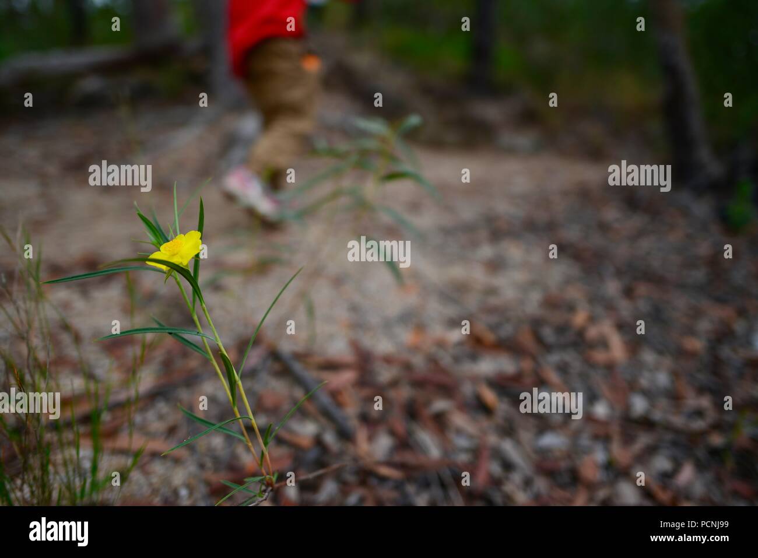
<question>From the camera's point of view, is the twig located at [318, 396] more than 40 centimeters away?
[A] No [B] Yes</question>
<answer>B</answer>
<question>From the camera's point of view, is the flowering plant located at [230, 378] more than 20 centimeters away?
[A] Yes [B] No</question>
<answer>A</answer>
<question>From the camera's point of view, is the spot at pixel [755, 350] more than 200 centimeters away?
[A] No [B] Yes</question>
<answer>A</answer>
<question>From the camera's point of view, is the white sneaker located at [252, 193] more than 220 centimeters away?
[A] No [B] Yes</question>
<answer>A</answer>
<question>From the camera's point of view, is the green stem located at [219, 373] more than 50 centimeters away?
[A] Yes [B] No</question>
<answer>B</answer>
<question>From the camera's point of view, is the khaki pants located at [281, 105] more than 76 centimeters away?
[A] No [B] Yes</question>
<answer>B</answer>
